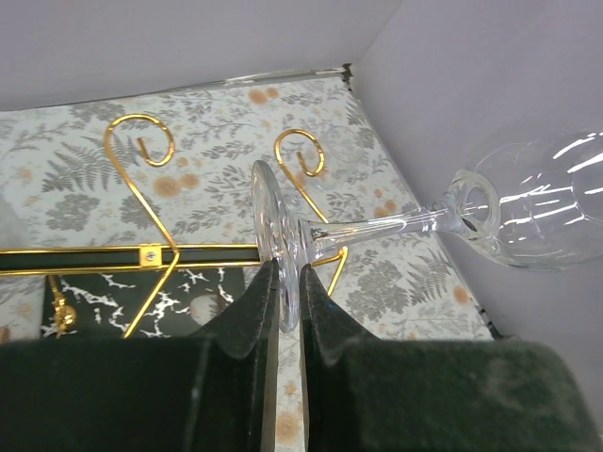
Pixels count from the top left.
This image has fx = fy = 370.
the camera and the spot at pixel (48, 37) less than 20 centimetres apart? No.
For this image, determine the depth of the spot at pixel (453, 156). 76.6 centimetres.
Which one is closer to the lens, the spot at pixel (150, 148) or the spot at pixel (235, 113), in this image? The spot at pixel (150, 148).
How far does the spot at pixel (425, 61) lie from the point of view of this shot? 77.1 centimetres.
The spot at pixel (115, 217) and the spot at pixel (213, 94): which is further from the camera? The spot at pixel (213, 94).
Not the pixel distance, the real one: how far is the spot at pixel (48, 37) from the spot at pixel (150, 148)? 19.7 centimetres.
